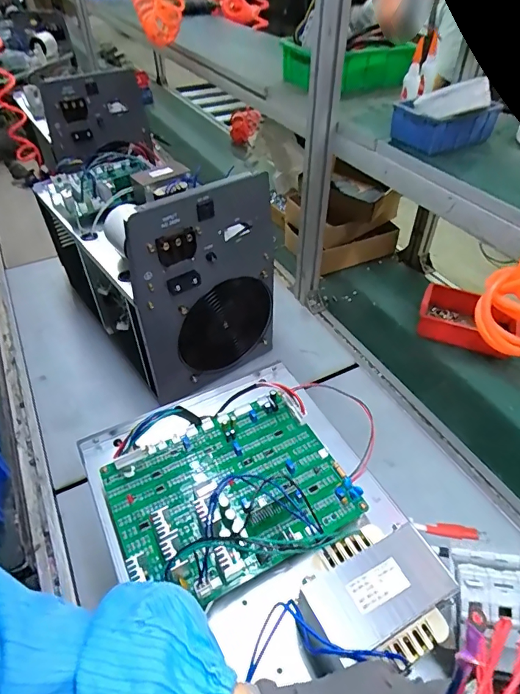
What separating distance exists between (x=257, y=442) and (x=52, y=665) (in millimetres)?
264

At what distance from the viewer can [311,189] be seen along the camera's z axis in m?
0.868

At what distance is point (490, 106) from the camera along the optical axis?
0.656 metres

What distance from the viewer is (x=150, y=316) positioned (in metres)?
0.672

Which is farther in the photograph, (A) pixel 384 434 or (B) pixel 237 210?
(A) pixel 384 434

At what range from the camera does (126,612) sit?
25.6cm

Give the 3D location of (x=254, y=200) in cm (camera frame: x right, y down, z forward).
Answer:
(-0.8, -22.4, 67.9)

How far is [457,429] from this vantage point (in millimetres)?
790

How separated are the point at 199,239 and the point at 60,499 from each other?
1.492 ft

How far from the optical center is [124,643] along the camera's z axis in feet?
0.777

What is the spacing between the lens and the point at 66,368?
87.6 cm

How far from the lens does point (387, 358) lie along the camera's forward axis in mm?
921

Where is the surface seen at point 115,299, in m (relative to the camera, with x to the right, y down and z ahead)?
(-0.284, -0.094, 0.876)

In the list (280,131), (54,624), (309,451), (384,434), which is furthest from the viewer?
(280,131)

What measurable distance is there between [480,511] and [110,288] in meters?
0.745

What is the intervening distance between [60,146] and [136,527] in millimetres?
985

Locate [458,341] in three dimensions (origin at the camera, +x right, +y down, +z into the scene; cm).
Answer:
(40.7, -1.2, 91.7)

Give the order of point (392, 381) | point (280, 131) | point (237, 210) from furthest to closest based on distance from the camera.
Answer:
point (280, 131)
point (392, 381)
point (237, 210)

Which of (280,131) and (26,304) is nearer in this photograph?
(26,304)

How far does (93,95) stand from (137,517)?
97.9cm

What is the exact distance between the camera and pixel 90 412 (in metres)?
0.822

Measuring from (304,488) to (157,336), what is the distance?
387 millimetres

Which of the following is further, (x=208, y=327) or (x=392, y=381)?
(x=392, y=381)
